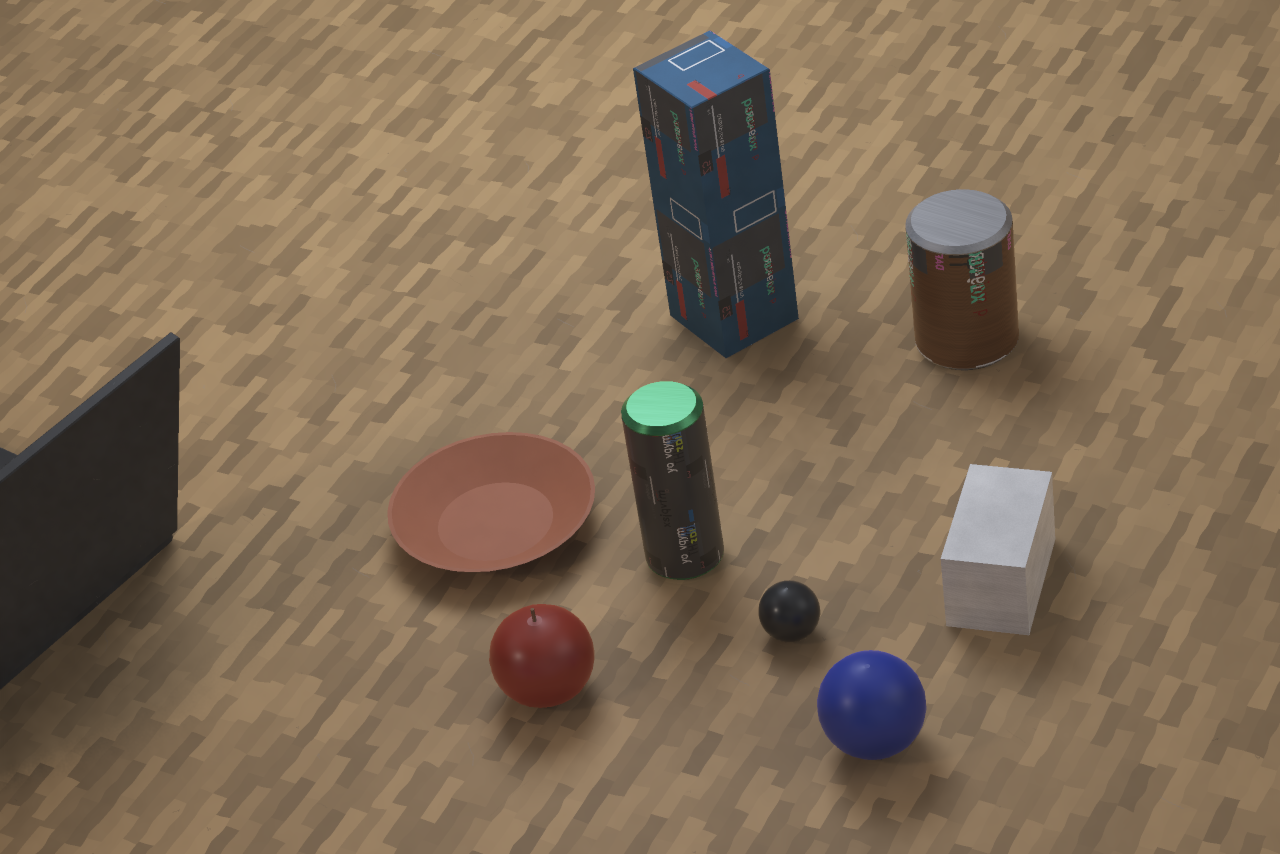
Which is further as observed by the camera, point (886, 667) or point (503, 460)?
point (503, 460)

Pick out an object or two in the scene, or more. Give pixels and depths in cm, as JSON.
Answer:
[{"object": "can", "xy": [673, 479], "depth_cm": 190.0}, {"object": "block", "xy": [998, 549], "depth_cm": 186.0}]

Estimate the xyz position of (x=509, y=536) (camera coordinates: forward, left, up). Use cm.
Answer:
(201.1, 8.9, -7.5)

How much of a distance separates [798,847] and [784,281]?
509 mm

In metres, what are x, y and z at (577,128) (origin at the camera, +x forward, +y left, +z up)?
(2.389, 0.051, 0.241)

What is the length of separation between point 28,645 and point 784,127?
29.76 inches

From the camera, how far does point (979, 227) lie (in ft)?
6.676

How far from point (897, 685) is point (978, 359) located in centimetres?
37.4

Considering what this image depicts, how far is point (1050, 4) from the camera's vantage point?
2.441m

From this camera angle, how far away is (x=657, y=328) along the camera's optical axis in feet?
7.132

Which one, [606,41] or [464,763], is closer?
[464,763]

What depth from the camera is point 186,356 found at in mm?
2220

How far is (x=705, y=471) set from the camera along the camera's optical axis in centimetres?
191.3

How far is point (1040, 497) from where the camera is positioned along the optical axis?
74.49 inches

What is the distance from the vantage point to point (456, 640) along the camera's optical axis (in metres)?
1.945

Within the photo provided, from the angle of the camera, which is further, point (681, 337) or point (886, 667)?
point (681, 337)

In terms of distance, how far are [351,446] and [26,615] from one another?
11.28 inches

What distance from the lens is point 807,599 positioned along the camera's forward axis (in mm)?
1883
